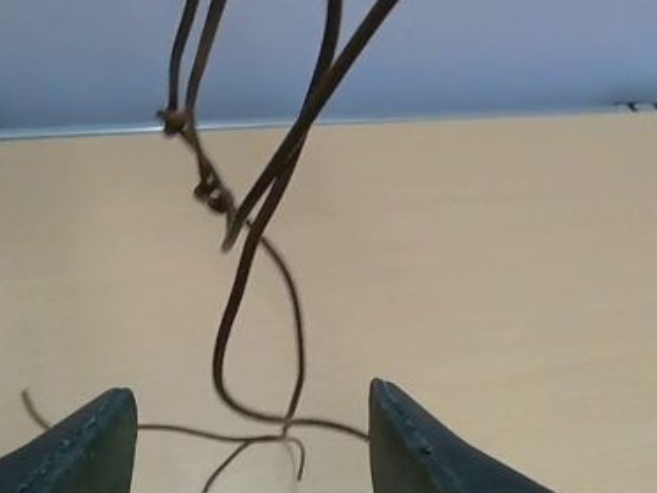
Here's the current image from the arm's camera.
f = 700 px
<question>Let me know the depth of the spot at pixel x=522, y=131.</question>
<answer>61.3 centimeters</answer>
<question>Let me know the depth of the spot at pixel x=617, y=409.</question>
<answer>41.2 centimeters</answer>
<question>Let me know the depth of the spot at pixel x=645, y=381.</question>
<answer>43.1 centimeters</answer>
